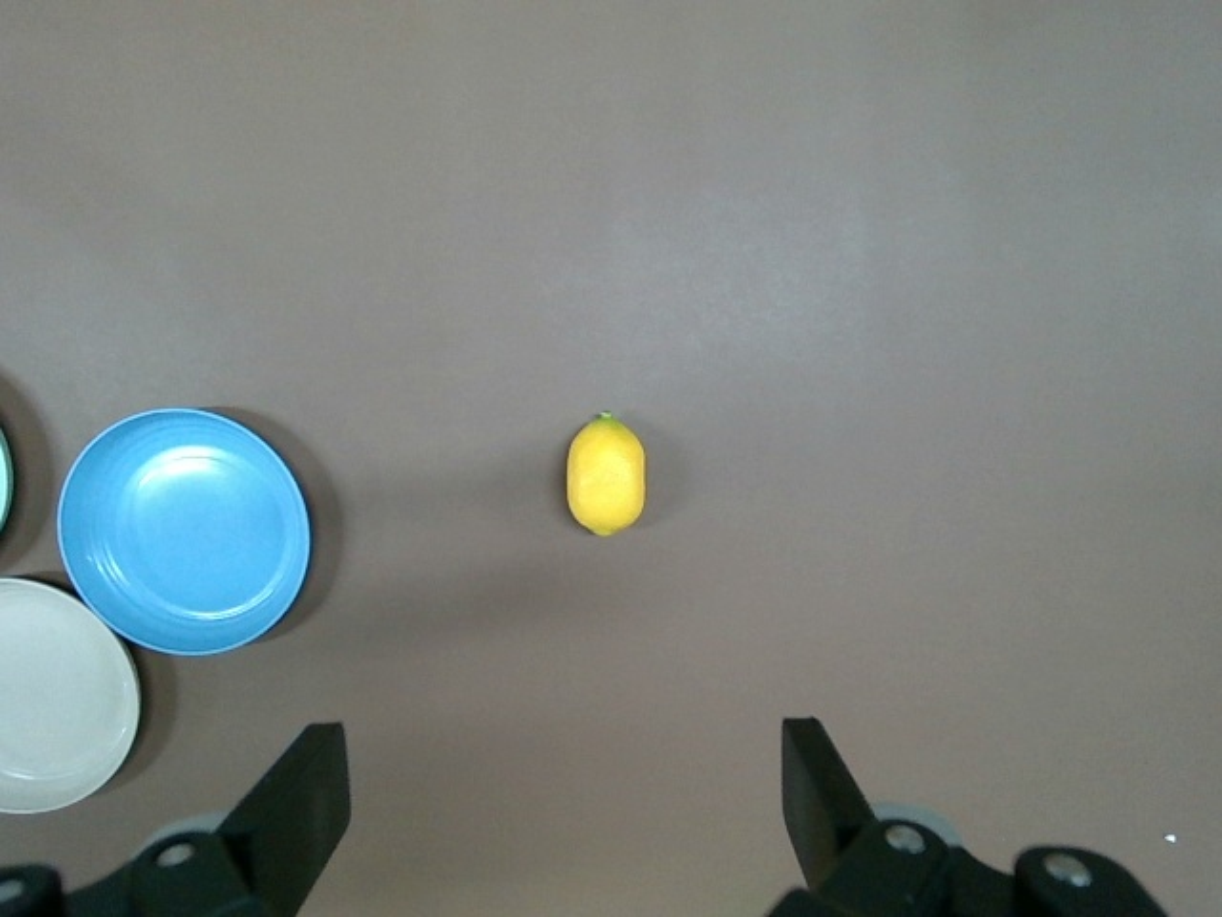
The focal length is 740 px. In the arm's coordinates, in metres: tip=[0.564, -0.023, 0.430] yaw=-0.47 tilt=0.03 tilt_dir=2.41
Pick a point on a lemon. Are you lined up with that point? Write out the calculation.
Lemon: pixel (604, 453)
Where the gripper would land: (608, 487)
Gap right in the picture ≈ -0.003 m
Gap up in the picture ≈ 0.024 m
Picture right, in the arm's axes = (cos(yaw), sin(yaw)) = (cos(-0.47), sin(-0.47)) = (0.892, -0.453)
Picture up, in the arm's axes = (-sin(yaw), cos(yaw)) = (0.453, 0.892)
Move = gap right × picture right + gap up × picture up = -0.003 × (0.892, -0.453) + 0.024 × (0.453, 0.892) = (0.008, 0.023) m
New position = tip + move = (0.564, -0.023) + (0.008, 0.023) = (0.572, 0.000) m
Distance to move = √(0.008² + 0.023²) = 0.024 m
Lined up (within 0.02 m)? 0.024 ≥ 0.02, so no
